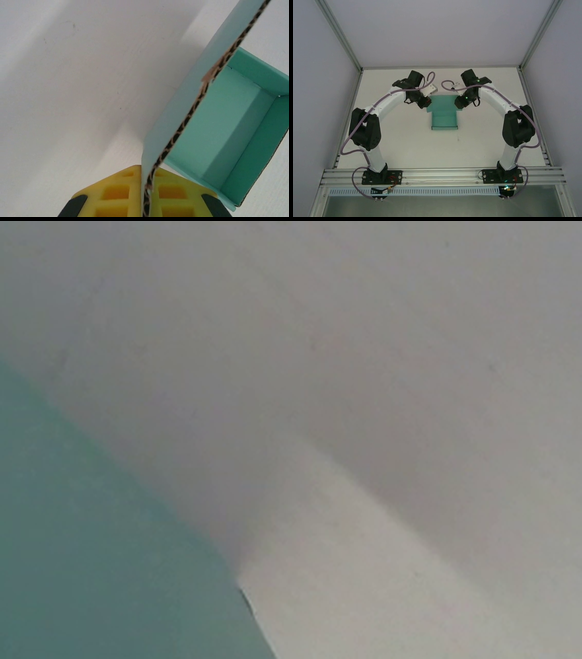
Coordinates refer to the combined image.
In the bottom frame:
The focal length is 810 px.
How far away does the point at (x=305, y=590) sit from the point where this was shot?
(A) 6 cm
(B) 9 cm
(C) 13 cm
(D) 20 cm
D

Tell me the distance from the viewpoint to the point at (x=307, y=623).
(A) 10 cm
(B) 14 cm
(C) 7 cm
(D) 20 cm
D

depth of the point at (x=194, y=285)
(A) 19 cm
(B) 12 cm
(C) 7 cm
A

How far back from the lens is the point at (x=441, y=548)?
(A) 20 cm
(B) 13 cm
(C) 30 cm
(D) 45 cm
A

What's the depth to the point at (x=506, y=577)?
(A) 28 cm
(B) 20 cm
B

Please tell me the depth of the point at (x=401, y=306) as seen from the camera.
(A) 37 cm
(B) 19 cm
B

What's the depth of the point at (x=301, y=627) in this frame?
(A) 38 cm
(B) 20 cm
B

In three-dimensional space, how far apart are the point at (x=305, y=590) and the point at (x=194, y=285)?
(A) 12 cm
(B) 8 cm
B

